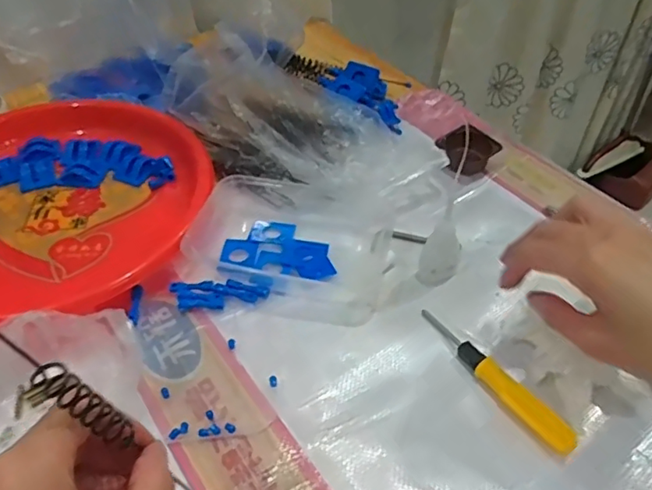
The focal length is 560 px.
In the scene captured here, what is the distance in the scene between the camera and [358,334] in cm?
44.3

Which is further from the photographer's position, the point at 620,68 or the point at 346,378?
the point at 620,68

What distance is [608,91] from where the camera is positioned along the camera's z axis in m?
1.533

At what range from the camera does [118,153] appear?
0.594m

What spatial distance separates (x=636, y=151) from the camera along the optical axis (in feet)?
5.530

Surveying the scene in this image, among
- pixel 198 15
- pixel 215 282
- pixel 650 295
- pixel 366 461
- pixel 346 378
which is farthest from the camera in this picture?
pixel 198 15

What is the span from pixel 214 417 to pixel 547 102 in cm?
134.8

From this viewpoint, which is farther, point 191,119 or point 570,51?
point 570,51

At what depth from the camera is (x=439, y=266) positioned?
1.565 ft

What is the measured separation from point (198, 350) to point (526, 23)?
45.71 inches

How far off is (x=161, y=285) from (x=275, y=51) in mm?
337

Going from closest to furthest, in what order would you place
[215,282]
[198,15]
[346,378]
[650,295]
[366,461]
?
1. [650,295]
2. [366,461]
3. [346,378]
4. [215,282]
5. [198,15]

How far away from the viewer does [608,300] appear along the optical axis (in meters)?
0.303

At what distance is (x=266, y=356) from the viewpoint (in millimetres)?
430

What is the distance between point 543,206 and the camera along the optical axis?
543 millimetres

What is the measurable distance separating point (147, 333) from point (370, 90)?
1.315ft

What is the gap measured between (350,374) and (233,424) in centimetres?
9.3

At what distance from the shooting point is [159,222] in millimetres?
531

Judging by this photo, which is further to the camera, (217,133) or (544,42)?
(544,42)

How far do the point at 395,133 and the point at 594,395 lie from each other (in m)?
0.353

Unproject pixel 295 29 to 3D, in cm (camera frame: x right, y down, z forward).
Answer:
(-4.5, -31.7, 81.5)

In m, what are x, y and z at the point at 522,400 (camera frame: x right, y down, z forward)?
(0.140, 0.110, 0.394)

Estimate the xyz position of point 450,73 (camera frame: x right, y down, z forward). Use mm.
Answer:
(280, -385, 1249)
